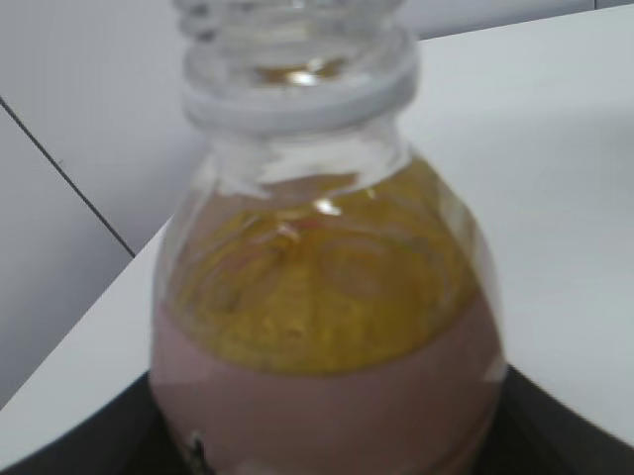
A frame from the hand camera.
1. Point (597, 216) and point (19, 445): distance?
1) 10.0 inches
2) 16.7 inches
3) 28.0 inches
2
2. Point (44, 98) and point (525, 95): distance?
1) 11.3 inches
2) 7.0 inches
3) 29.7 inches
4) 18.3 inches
4
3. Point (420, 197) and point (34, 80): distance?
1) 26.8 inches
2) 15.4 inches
2
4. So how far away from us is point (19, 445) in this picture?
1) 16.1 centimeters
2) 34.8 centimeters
2
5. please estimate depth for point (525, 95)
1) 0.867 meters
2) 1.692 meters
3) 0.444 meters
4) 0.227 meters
3
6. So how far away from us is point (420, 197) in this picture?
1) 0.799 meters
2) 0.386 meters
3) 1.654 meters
2
